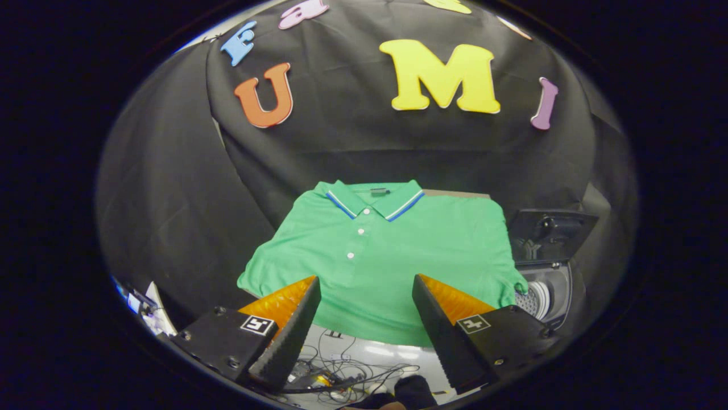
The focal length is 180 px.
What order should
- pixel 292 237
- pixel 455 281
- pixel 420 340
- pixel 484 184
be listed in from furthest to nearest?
pixel 484 184, pixel 292 237, pixel 455 281, pixel 420 340

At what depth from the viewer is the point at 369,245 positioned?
0.798 ft

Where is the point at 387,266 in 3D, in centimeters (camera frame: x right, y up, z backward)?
(2.2, -8.2, -21.0)

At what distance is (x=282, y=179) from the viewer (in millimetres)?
825

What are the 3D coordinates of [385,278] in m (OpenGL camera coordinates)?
(0.019, -0.094, -0.197)

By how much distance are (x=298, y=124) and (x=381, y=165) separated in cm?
38.2

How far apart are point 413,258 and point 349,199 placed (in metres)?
0.16

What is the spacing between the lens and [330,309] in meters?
0.17

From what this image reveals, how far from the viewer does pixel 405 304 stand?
0.17 meters

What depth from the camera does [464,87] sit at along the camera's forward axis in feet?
1.24

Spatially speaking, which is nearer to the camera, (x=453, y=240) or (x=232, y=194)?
(x=453, y=240)

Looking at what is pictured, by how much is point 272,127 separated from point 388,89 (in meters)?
0.49

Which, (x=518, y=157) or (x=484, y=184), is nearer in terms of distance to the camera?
(x=518, y=157)

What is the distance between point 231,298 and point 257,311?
99.3 cm

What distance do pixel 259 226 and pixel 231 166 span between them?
1.415 feet

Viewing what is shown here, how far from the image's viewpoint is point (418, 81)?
15.91 inches

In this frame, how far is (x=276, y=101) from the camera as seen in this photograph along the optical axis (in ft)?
1.70

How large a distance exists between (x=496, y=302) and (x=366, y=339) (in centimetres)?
14.8

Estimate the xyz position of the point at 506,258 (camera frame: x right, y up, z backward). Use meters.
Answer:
(0.175, -0.075, -0.175)

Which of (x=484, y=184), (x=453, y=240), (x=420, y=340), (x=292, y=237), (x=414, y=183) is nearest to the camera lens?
(x=420, y=340)

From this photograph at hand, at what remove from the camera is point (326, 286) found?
0.19m

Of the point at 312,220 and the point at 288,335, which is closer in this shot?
the point at 288,335

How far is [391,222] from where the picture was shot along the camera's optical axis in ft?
0.90
